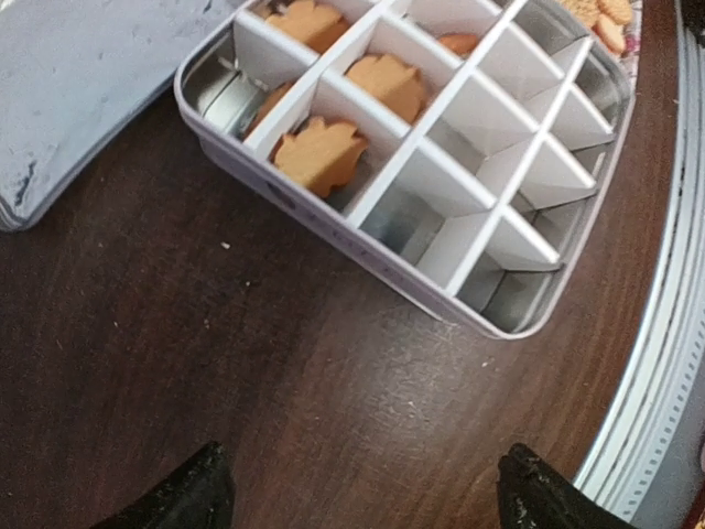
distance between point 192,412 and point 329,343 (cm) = 8.1
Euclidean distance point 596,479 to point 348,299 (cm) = 25.7
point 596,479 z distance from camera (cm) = 23.2
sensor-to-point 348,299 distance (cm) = 18.5
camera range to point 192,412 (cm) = 16.8
